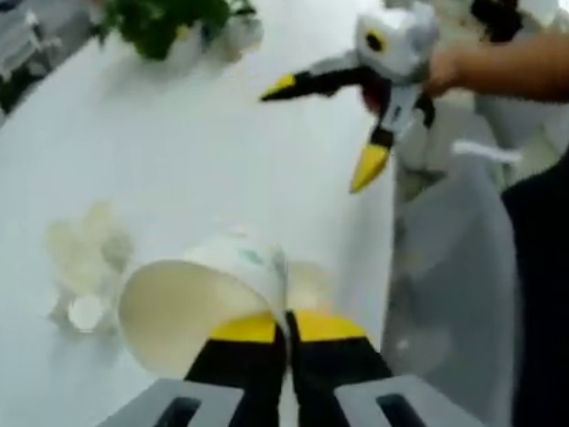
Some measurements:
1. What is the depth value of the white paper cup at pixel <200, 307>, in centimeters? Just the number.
9.7
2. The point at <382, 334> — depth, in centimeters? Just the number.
36.1
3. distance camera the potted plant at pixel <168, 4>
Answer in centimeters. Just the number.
48.6
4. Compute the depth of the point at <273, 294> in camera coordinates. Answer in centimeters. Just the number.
9.8
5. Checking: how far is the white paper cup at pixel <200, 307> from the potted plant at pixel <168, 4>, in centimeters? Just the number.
66.1
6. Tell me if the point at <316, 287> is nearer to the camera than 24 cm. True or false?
false
